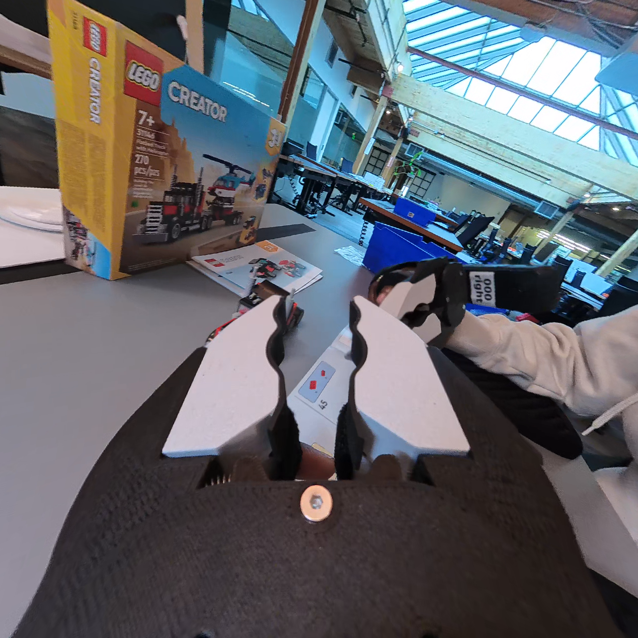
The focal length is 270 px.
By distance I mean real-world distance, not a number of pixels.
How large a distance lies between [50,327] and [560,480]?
1.568 ft

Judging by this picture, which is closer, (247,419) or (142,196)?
(247,419)

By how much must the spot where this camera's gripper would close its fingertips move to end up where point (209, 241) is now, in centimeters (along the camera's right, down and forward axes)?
(-14.8, -9.5, 22.0)

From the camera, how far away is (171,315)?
9.96 inches

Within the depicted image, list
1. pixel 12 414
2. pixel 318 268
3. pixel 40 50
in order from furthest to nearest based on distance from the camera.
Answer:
pixel 318 268
pixel 40 50
pixel 12 414

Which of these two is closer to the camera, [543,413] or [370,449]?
[370,449]

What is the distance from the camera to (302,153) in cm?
479.5

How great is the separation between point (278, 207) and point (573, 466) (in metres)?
0.851

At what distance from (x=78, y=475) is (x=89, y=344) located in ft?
0.321

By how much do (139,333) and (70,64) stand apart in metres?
0.188

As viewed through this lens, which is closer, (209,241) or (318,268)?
(209,241)

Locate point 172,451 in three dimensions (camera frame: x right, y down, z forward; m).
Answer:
(-0.034, 0.031, 0.062)

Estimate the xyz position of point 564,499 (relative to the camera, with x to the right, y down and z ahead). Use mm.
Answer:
(234, 172, 255)

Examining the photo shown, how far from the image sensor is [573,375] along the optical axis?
0.368 m

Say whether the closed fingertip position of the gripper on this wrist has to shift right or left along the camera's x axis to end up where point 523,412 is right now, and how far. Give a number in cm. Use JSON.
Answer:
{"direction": "right", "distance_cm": 24.6}

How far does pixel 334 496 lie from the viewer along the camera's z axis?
5.1 centimetres

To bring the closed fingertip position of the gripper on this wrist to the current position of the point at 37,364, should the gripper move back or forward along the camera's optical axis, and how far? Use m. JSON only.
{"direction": "forward", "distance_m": 0.025}

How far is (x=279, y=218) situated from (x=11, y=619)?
74.6cm

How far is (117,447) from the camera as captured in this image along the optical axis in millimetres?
63

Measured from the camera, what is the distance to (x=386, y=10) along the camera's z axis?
4.529m

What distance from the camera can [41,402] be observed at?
15.2 cm

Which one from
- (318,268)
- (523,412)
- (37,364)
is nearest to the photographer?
(37,364)

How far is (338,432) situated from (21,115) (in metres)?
4.729

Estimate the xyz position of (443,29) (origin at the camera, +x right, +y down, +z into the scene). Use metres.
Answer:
(2.224, -5.170, 4.784)

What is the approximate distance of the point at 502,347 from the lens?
0.372 m

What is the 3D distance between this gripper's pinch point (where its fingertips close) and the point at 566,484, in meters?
0.337

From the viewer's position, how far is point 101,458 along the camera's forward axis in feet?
0.198
